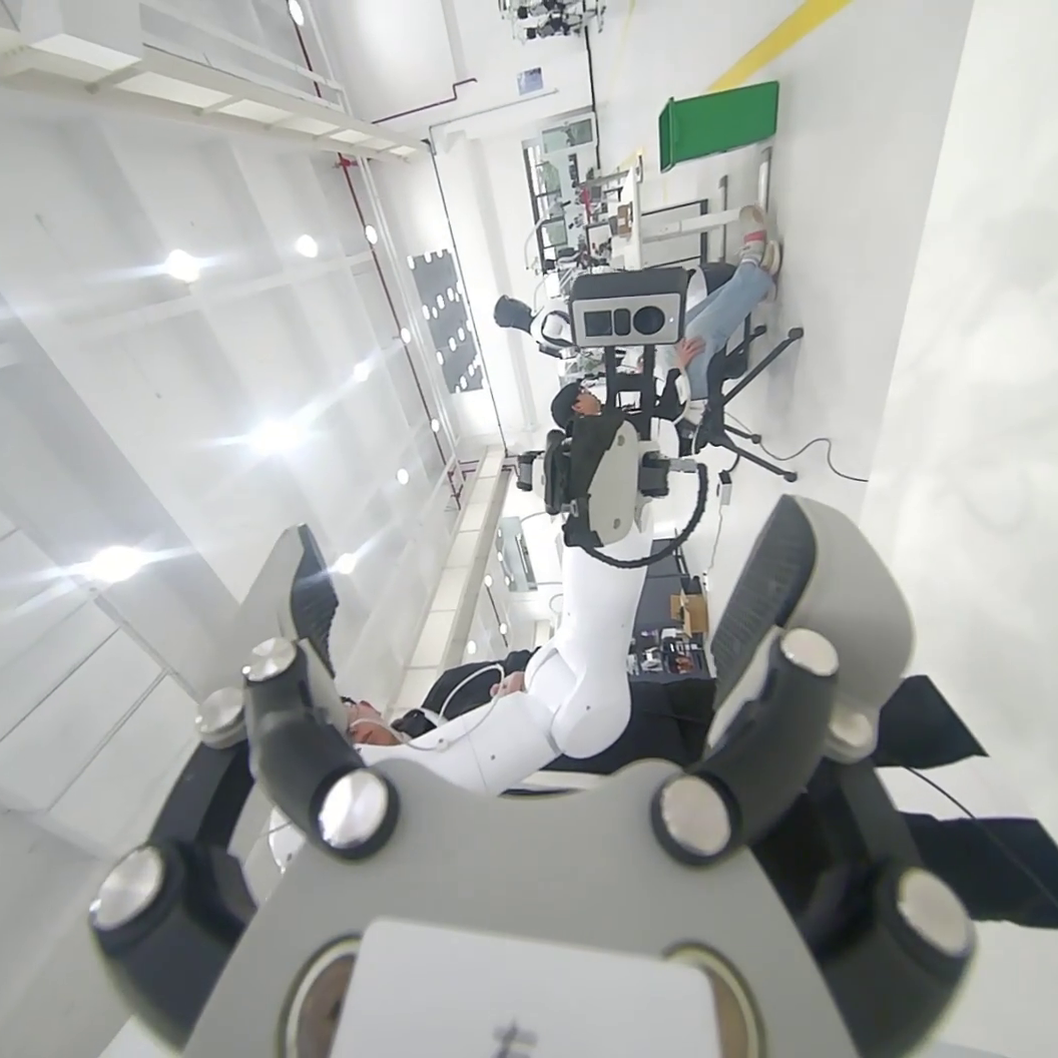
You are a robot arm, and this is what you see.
(1) Estimate the physical length of the green bin from the picture. (in centimetres)
Solution: ~50 cm
(2) What's the distance from my viewpoint to the green bin? (in centimetres)
Solution: ~192 cm
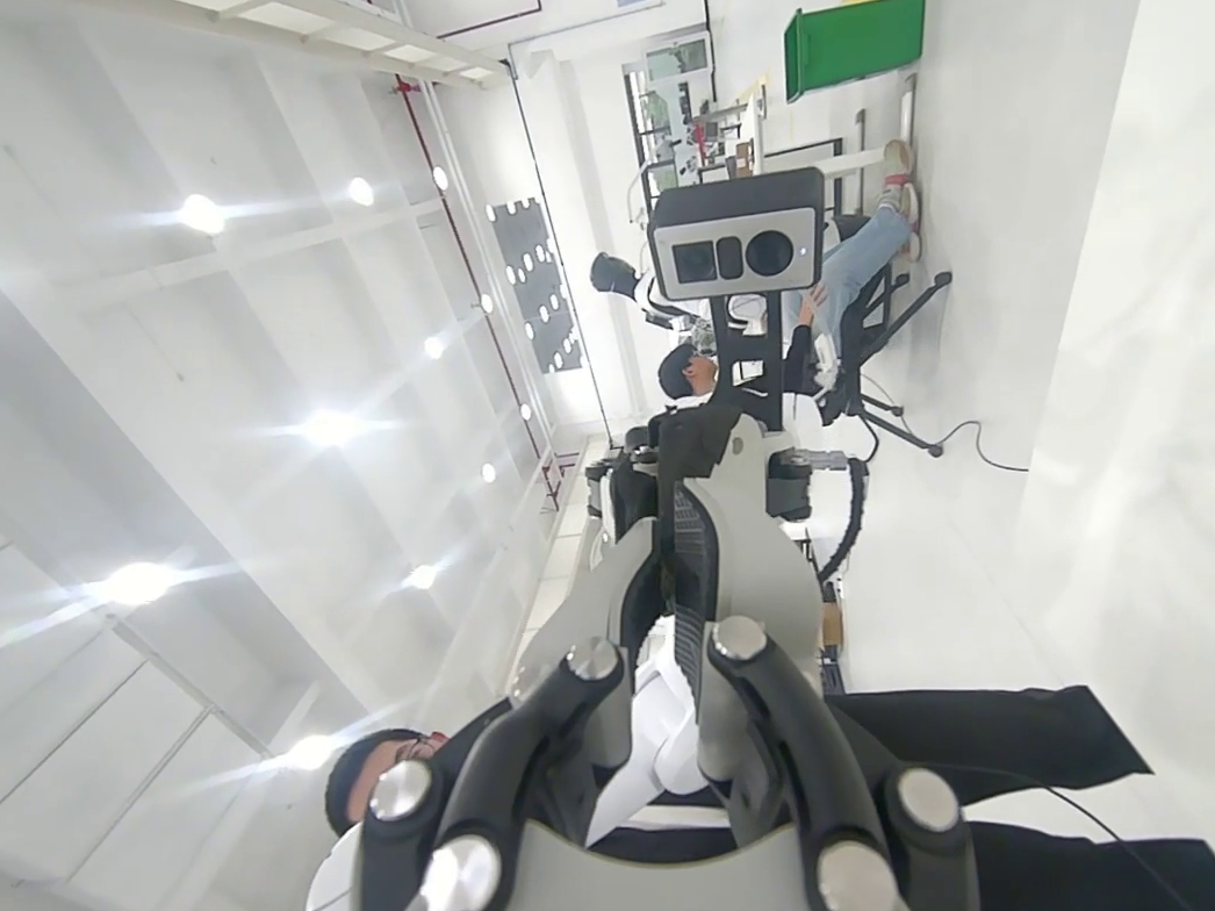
(3) What's the distance from my viewpoint to the green bin? (in centimetres)
Solution: ~186 cm
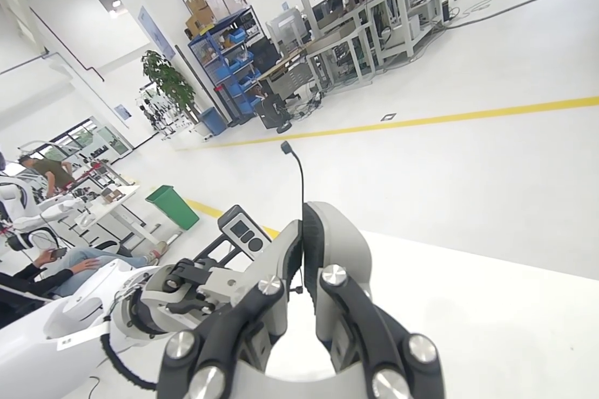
(4) What's the distance from my viewpoint to the potted plant? (in centimetres)
Solution: ~445 cm
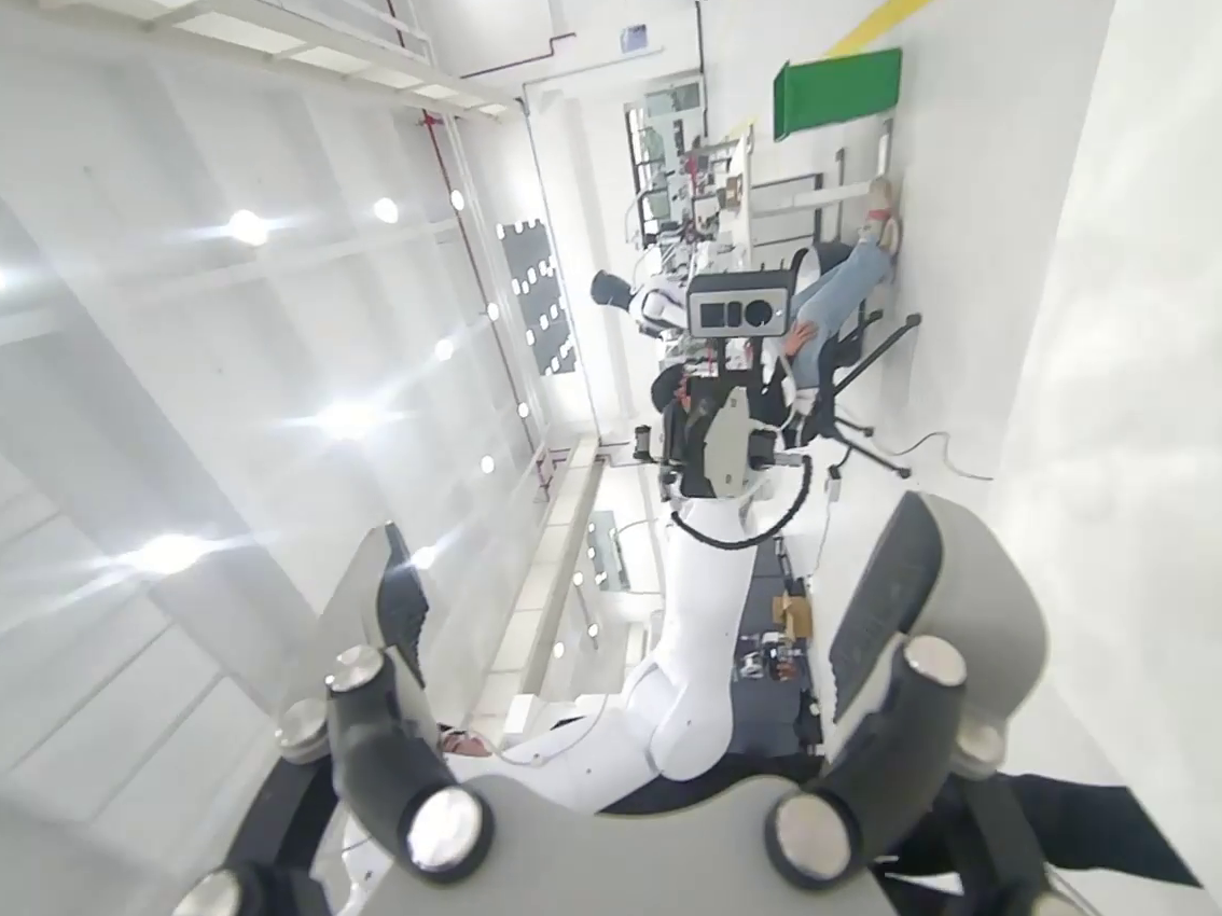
(5) What's the distance from my viewpoint to the green bin? (in centimetres)
Solution: ~192 cm
